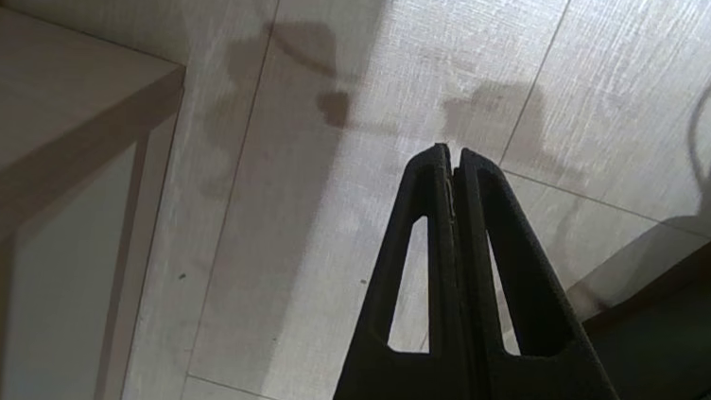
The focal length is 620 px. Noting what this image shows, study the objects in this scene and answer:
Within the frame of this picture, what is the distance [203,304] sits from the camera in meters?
0.53

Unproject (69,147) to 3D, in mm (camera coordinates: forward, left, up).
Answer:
(299, 134, 25)

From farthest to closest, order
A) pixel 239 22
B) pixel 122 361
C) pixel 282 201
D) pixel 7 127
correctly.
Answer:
pixel 122 361 → pixel 282 201 → pixel 239 22 → pixel 7 127

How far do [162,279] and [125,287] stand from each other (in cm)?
5.0

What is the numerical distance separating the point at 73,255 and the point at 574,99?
36.8 centimetres

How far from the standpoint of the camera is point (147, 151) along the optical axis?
0.42 metres

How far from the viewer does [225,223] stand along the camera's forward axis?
49.5cm

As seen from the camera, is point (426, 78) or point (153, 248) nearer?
point (426, 78)

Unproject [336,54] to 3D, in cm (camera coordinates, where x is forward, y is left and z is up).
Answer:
(43.5, 1.3, 10.2)

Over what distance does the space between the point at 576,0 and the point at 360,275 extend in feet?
0.87

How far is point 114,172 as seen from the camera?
0.40m

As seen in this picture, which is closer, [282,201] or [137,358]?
[282,201]

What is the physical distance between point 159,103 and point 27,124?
0.410 feet

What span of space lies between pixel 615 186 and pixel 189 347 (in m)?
0.38

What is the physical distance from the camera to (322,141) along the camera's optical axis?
0.46 metres

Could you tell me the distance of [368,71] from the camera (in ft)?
1.43

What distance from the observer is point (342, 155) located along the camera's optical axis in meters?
0.47

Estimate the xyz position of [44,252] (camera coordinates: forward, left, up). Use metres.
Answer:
(0.440, 0.214, -0.036)

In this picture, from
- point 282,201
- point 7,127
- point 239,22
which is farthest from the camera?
point 282,201

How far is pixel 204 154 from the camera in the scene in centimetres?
47.2

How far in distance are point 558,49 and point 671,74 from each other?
0.08 m

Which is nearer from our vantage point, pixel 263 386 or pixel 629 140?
pixel 629 140

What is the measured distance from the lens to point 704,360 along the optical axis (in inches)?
12.76
